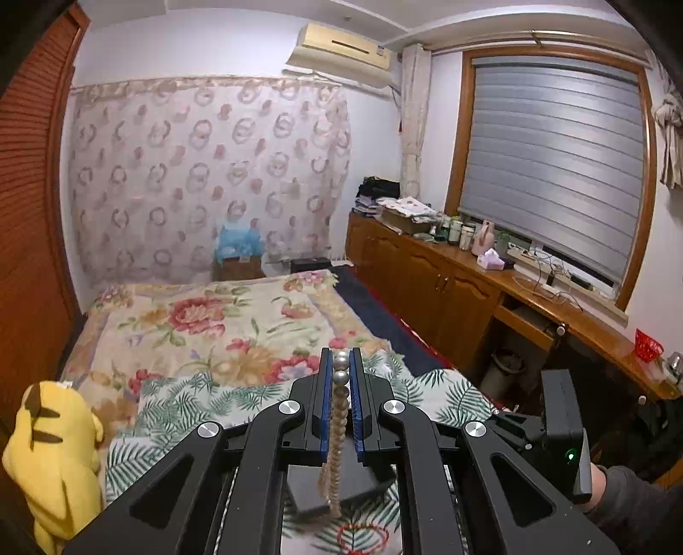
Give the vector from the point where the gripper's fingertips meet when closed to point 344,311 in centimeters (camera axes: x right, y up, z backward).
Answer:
(2.0, -6.6, -111.4)

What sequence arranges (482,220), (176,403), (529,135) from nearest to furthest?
(176,403)
(529,135)
(482,220)

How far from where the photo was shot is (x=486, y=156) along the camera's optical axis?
152.9cm

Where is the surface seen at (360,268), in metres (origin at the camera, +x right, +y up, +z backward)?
(0.176, 0.193, -2.272)

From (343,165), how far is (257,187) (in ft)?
2.45

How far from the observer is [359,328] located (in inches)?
44.37

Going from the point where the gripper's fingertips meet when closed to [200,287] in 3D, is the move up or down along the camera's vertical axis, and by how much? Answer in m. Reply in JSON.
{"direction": "up", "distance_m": 0.053}

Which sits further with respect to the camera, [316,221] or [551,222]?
[316,221]

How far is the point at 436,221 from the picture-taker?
1.78 m

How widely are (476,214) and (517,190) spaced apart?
390 millimetres

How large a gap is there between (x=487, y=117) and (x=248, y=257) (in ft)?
6.89

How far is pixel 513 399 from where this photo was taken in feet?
4.51

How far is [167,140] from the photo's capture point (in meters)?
1.32

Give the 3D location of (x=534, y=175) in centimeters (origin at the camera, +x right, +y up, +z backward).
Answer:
(127.1, 75.3, -125.0)

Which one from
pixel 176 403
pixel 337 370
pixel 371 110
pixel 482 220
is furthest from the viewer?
pixel 371 110

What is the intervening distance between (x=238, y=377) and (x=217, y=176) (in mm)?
1527

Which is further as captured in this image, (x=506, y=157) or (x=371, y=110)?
(x=371, y=110)

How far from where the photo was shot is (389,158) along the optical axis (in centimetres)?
219.3

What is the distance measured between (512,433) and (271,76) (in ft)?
7.40

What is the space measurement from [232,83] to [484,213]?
2081mm

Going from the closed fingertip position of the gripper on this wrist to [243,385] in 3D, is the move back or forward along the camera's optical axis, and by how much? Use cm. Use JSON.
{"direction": "forward", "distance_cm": 61.2}

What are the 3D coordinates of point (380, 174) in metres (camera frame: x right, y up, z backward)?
(0.371, 1.068, -2.233)

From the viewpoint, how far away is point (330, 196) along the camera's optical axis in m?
2.12

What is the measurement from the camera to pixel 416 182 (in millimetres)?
2020

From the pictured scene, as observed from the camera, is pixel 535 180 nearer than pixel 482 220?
Yes

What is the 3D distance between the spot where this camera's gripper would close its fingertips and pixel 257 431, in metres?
0.07

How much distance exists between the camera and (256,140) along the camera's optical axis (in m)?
1.66
